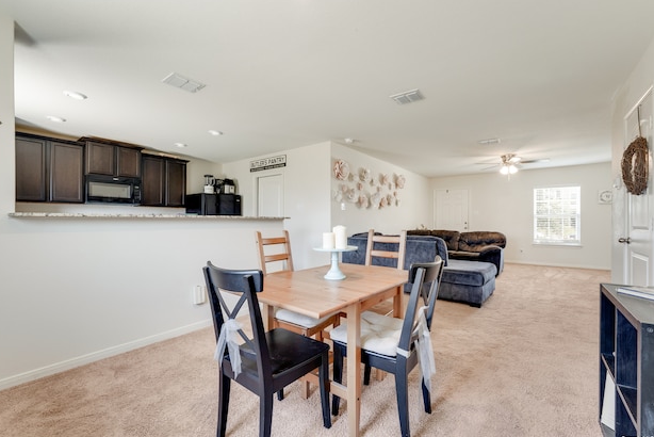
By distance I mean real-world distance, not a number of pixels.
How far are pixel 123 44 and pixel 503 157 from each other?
19.3 feet

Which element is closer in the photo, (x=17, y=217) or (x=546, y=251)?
(x=17, y=217)

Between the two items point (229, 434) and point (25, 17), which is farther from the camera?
point (25, 17)

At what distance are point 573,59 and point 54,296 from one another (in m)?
4.21

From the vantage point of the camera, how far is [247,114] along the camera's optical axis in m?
3.35

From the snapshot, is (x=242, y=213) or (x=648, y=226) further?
(x=242, y=213)

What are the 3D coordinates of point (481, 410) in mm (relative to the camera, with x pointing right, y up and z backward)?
(886, -1101, -1618)

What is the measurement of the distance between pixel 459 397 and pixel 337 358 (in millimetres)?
852

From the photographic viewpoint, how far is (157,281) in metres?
2.53

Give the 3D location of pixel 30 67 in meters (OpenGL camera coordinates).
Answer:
(-2.39, 1.21, -2.28)

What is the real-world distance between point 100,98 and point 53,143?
1.83 metres

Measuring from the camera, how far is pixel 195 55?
2.14 meters

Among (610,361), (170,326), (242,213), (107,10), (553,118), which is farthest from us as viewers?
(242,213)

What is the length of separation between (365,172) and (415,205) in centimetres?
289

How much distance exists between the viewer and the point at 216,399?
172cm

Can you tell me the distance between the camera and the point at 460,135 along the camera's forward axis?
13.6ft

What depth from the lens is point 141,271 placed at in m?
2.44

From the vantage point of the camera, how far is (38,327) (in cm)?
193

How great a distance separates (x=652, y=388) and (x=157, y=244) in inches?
118

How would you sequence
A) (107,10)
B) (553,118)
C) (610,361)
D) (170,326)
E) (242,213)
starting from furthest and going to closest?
(242,213) → (553,118) → (170,326) → (107,10) → (610,361)

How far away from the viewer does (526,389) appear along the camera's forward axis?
6.00ft

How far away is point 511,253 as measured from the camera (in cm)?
712

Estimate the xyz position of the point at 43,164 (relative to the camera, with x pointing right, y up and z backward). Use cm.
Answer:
(-387, 73, -384)
